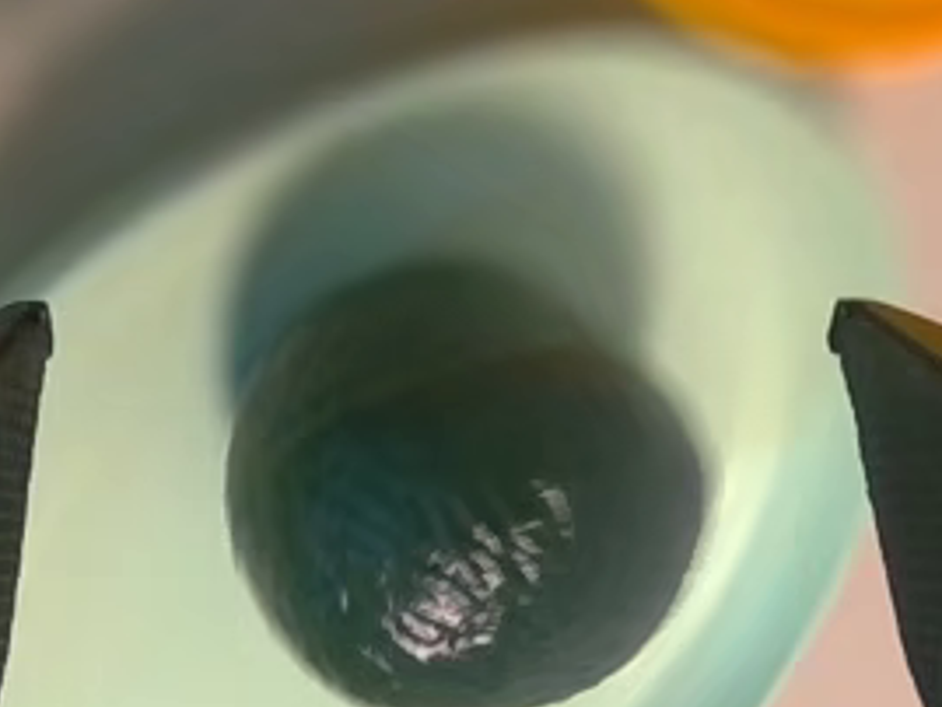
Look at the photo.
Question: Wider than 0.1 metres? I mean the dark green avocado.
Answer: No

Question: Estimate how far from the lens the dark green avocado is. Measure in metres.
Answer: 0.166 metres

